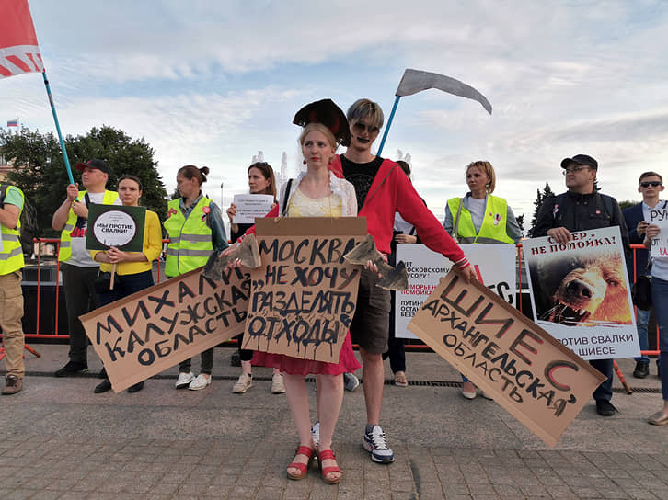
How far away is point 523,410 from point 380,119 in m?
1.97

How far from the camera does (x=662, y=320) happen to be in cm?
400

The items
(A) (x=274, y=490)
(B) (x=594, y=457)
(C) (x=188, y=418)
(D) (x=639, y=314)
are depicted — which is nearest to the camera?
(A) (x=274, y=490)

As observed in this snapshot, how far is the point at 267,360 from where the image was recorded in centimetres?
290

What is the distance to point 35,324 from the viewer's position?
262 inches

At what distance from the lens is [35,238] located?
5492mm

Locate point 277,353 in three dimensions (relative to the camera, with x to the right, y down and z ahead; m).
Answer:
(-0.32, 0.59, 2.79)

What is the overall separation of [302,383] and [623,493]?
1.88m

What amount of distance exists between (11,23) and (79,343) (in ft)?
10.3

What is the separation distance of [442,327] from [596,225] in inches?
82.3

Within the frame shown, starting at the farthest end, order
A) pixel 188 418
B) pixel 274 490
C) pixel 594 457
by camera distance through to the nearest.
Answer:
pixel 188 418, pixel 594 457, pixel 274 490

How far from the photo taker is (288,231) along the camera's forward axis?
9.23ft

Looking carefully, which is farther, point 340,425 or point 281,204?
point 340,425

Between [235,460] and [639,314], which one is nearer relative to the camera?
[235,460]

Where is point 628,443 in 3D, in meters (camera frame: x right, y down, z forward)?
(2.08, 1.37, 3.46)

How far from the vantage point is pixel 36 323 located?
661 cm

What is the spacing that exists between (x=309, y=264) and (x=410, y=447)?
152cm

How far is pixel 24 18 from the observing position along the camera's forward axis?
452 centimetres

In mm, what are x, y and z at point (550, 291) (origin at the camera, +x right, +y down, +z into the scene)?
(1932, 373, 4363)

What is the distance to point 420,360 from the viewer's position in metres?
5.99

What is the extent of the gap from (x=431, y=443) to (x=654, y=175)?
3.83m

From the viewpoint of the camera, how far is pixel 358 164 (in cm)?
310
